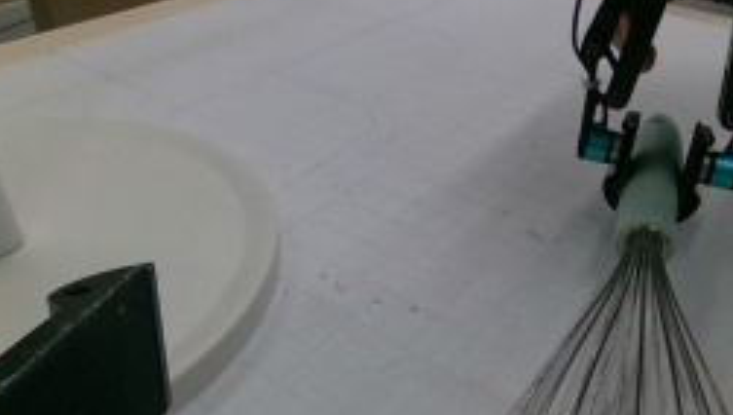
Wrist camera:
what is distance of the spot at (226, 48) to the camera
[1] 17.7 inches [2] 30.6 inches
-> 1
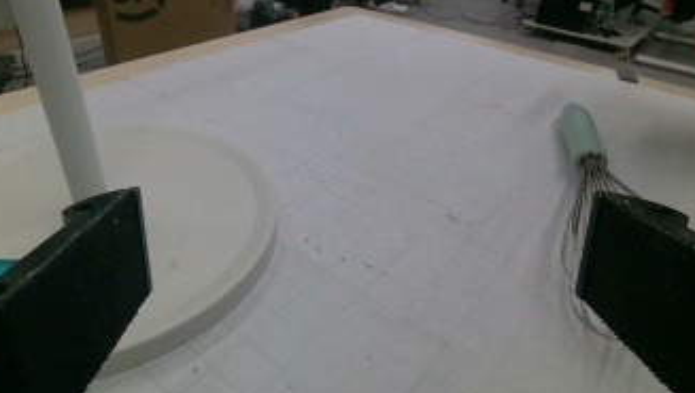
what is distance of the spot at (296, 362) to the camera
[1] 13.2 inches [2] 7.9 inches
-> 2
